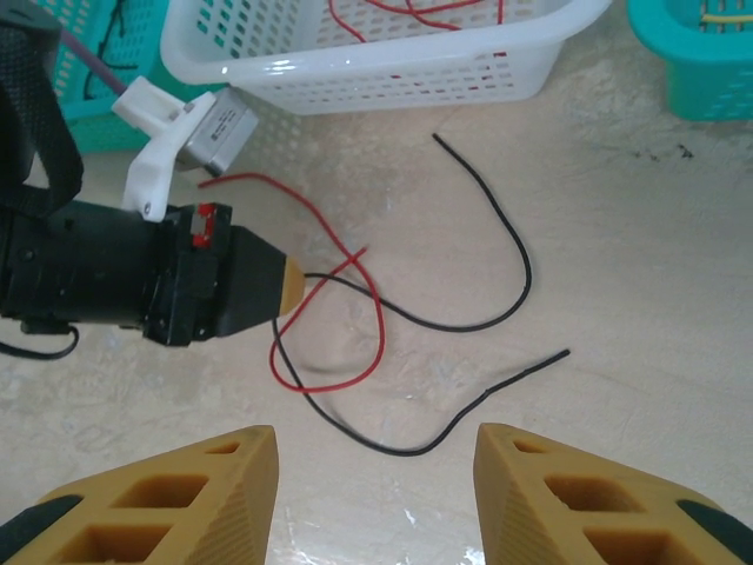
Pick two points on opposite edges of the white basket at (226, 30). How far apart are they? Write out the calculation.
True size: about 23.5 cm
Edges: (162, 57), (555, 57)
Apparent size = 555 - 162 = 393 px
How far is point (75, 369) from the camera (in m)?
0.394
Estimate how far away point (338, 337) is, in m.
0.317
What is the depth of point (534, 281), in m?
0.282
